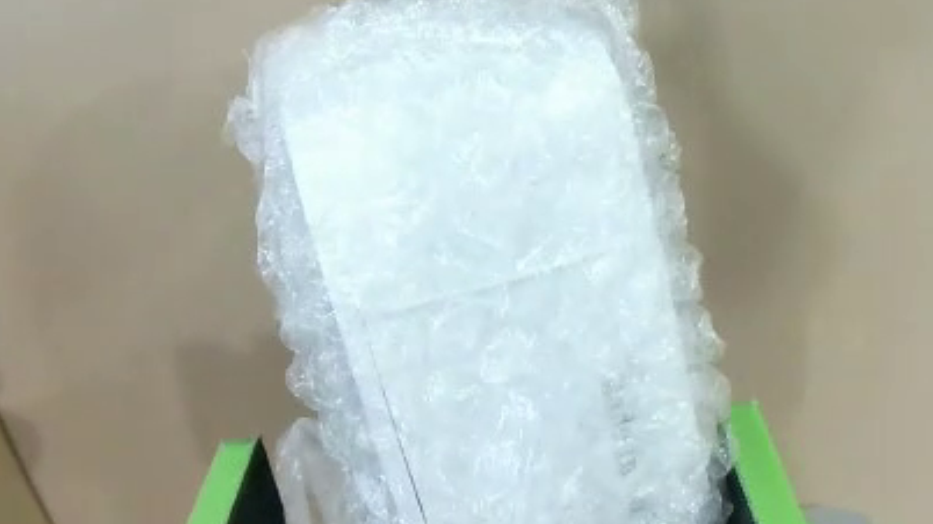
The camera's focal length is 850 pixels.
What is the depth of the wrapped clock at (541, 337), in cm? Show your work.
Actual size ~ 6.1 cm
Endpoints: (294, 357), (710, 325)
Size in pixels = sqrt((710 - 294)**2 + (357 - 325)**2) = 417 px
Depth = focal length * actual size / size in pixels = 850 * 6.1 / 417 = 12.4 cm
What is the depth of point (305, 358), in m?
0.116
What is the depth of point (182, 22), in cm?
18.7
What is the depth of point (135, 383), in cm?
20.2
